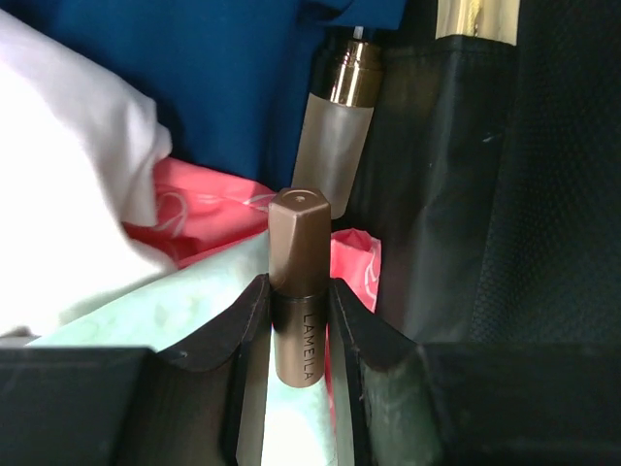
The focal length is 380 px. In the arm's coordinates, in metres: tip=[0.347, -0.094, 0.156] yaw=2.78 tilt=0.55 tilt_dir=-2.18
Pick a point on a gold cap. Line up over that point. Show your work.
Gold cap: at (351, 76)
Spot straight below the gripper: (299, 283)
Error right in the picture ≈ 0.036 m
Error up in the picture ≈ 0.079 m
Picture right, in the arm's axes = (cos(yaw), sin(yaw)) = (cos(2.78), sin(2.78)) = (-0.935, 0.354)
Picture up, in the arm's axes = (-sin(yaw), cos(yaw)) = (-0.354, -0.935)
Move = error right · picture right + error up · picture up = 0.036 · (-0.935, 0.354) + 0.079 · (-0.354, -0.935) = (-0.062, -0.061) m
New position = tip + move = (0.347, -0.094) + (-0.062, -0.061) = (0.285, -0.155) m
Length of the move = √((-0.062)² + (-0.061)²) = 0.087 m
Already lined up (within 0.02 m)? 0.087 ≥ 0.02, so no
